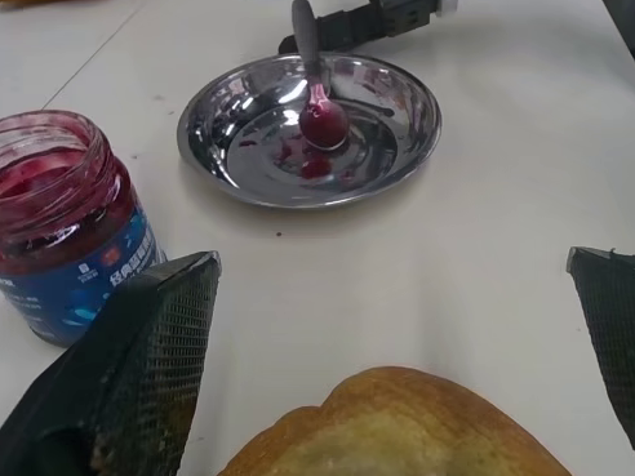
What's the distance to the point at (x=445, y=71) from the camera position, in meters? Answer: 0.334
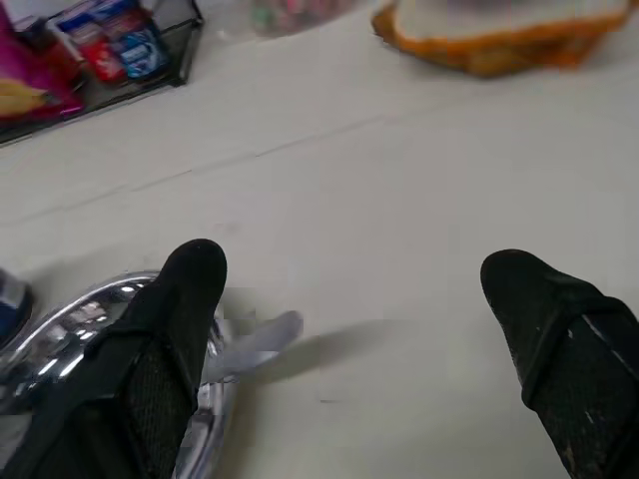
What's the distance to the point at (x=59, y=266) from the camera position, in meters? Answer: 0.289
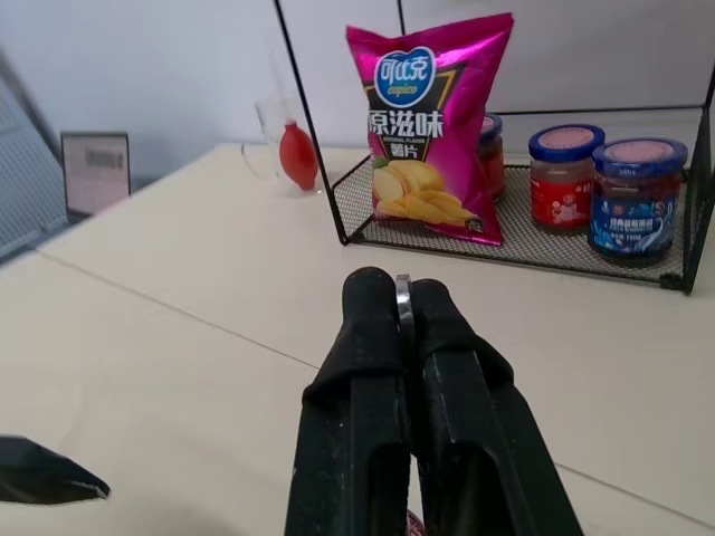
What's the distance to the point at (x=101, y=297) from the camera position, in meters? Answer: 0.495
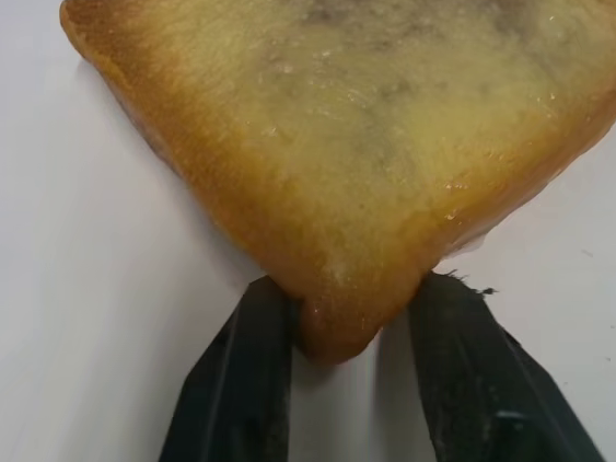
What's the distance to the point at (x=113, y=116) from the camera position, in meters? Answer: 0.119
